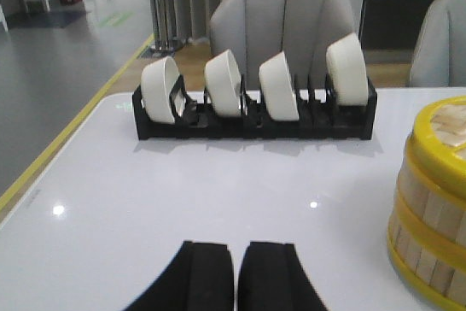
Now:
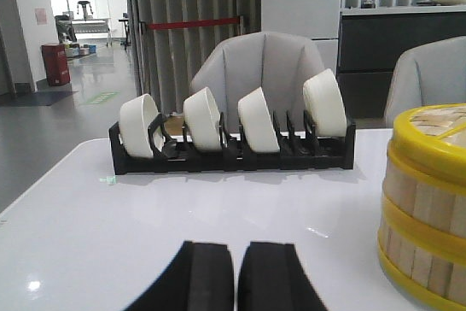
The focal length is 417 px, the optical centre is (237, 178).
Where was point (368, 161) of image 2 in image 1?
[386, 131]
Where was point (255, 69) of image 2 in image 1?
[277, 7]
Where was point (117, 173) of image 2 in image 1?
[140, 138]
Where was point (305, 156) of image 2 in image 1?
[324, 126]
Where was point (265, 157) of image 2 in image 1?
[284, 125]
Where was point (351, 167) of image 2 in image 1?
[369, 138]
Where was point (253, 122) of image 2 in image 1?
[274, 90]
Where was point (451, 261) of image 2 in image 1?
[454, 266]
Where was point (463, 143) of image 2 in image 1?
out of view
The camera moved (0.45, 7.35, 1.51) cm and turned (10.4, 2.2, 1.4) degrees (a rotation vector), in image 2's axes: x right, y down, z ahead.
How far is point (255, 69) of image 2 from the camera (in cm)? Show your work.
In image 1: (277, 7)
Lens distortion: small
With the camera's turn undone = (277, 7) rotated by (-10.4, -2.2, -1.4) degrees = (256, 90)
Disparity in y = 90 - 69 = 21 px
Pixels from centre = 90 - 178 = -88 px
Depth = (focal length * move down - pixels from centre * move ahead) / disparity = (417 * 7.35 - (-88) * 1.51) / 21 = (3064.95 - (-132.88)) / 21 = 3197.83 / 21 = 152.3 cm
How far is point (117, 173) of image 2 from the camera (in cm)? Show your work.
In image 1: (140, 138)
Lens distortion: small
With the camera's turn undone = (140, 138) rotated by (-10.4, -2.2, -1.4) degrees = (123, 216)
Disparity in y = 216 - 173 = 43 px
Pixels from centre = 216 - 178 = 38 px
Depth = (focal length * move down - pixels from centre * move ahead) / disparity = (417 * 7.35 - 38 * 1.51) / 43 = (3064.95 - 57.38) / 43 = 3007.57 / 43 = 69.9 cm
